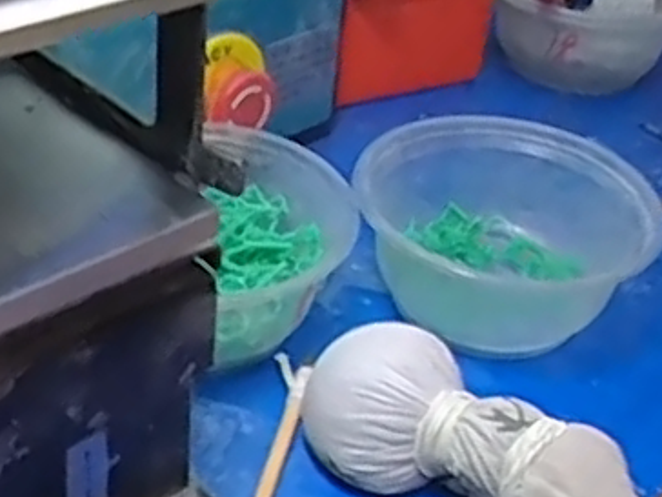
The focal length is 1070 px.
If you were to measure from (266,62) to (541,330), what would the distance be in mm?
198

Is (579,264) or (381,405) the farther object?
(579,264)

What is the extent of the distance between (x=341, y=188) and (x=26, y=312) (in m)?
0.236

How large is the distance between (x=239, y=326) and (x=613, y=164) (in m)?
0.200

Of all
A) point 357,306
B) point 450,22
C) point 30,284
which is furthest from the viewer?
point 450,22

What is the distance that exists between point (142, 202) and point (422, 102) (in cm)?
39.1

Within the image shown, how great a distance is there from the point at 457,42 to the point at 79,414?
41.2cm

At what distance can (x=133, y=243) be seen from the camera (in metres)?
0.281

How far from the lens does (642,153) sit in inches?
24.83

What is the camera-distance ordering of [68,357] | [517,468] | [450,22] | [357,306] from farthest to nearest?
[450,22] > [357,306] > [517,468] > [68,357]

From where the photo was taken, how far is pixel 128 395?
1.094 ft

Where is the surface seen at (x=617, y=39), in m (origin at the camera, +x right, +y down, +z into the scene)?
(0.176, -0.129, 0.666)

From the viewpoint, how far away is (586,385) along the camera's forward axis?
0.468 metres

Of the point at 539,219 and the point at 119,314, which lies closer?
the point at 119,314

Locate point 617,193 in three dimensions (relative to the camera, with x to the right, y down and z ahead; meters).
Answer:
(0.133, -0.025, 0.503)

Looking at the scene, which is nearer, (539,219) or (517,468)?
(517,468)

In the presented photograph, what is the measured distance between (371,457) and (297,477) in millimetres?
38

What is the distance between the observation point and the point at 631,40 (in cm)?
66.6

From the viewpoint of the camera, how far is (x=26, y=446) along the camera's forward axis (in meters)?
0.302

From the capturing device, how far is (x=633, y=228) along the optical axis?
0.495 meters

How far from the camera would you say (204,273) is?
1.086ft

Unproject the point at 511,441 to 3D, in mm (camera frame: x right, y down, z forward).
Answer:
(64, 68, 380)

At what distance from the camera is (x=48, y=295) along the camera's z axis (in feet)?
0.864
